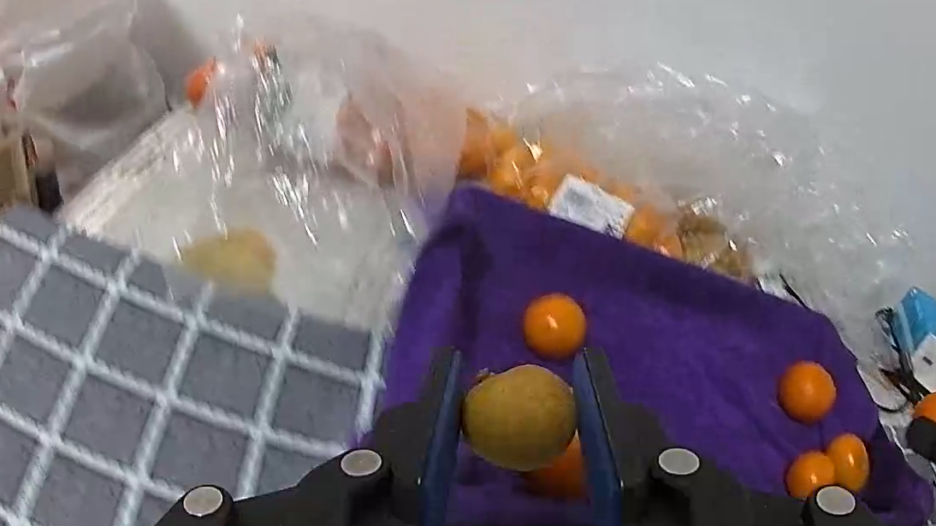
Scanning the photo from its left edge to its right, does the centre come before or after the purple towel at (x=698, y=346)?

Before.

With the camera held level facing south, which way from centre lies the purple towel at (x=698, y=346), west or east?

West.

